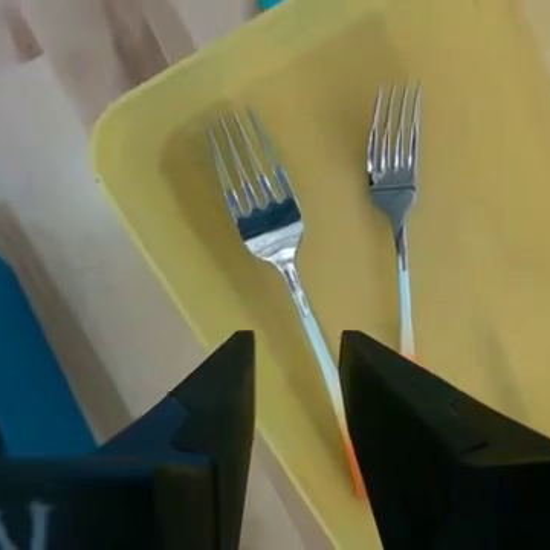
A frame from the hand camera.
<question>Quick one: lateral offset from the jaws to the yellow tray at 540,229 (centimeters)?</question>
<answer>11.7 centimeters right</answer>
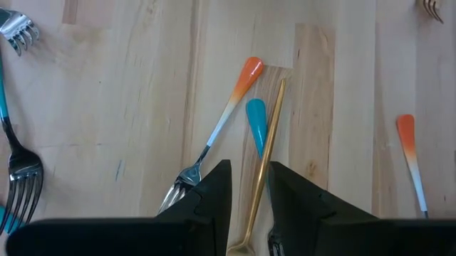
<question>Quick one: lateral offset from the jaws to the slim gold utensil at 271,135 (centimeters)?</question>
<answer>2.8 centimeters right</answer>
